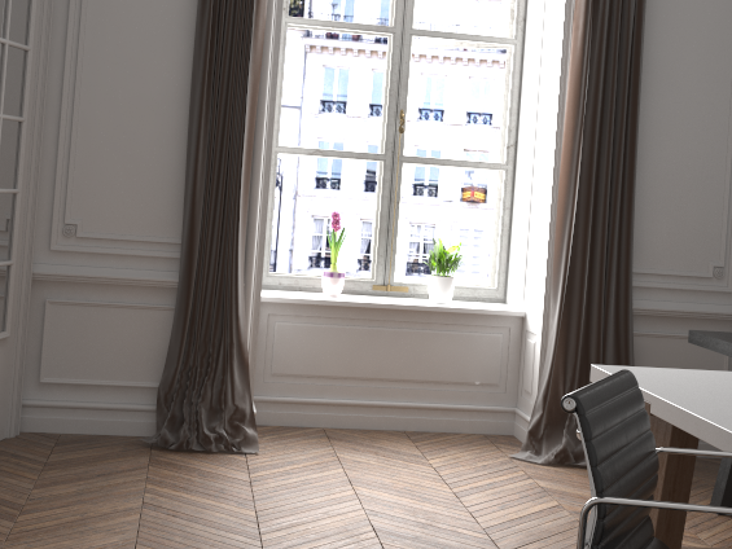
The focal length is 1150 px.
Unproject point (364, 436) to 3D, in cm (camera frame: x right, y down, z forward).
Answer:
(-1, 85, 612)

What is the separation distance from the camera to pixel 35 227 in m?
5.53

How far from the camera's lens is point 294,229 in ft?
30.7

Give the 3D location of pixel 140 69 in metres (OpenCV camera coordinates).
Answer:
(-1.12, -1.02, 5.64)

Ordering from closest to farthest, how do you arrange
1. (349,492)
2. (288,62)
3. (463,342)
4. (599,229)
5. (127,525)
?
1. (127,525)
2. (349,492)
3. (599,229)
4. (463,342)
5. (288,62)

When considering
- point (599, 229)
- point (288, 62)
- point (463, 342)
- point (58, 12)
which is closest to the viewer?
point (58, 12)

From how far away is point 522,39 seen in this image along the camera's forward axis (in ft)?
21.6

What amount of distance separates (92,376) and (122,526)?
1530 millimetres

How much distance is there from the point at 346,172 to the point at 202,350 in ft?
13.0

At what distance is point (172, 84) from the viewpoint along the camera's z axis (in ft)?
18.6

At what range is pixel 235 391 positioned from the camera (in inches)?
223

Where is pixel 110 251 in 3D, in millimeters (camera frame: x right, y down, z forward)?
(-1258, -115, 5677)

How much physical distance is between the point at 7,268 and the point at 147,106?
40.8 inches

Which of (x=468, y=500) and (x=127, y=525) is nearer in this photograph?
(x=127, y=525)

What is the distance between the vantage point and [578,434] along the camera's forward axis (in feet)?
7.88

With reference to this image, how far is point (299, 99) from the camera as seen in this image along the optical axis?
9272mm

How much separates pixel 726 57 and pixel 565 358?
1843mm

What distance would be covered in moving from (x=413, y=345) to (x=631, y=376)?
3.61 metres

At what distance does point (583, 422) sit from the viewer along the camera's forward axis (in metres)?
2.33

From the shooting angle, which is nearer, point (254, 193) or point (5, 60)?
point (5, 60)

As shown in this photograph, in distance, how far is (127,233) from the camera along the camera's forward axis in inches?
224

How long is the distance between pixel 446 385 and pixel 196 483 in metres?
1.83

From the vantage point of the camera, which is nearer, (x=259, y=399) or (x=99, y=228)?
(x=99, y=228)
